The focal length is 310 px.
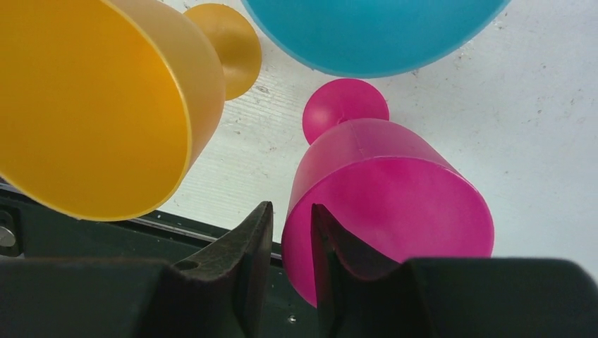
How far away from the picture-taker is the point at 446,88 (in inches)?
9.87

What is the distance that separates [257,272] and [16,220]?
0.38 metres

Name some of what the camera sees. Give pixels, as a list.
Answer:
- pink wine glass (395, 190)
- blue wine glass (374, 29)

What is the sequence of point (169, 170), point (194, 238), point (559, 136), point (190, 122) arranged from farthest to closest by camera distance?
point (194, 238), point (559, 136), point (169, 170), point (190, 122)

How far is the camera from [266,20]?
8.6 cm

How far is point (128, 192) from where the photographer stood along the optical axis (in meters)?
0.12

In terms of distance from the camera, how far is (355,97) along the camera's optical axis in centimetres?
25.5

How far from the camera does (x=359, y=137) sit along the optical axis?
0.438 ft

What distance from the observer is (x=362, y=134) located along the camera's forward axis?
13.5 centimetres

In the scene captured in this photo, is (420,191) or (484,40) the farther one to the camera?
(484,40)

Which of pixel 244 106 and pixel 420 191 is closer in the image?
pixel 420 191

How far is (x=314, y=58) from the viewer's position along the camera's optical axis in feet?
0.29

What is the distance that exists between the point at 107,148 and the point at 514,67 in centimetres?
28.5

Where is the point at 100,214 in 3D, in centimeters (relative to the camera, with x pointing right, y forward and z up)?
(-7.7, 11.9, -1.8)

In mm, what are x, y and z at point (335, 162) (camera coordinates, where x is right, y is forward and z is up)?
(15, 118, 2)

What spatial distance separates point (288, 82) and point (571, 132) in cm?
24.9

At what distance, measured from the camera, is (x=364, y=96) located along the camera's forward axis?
0.26 metres
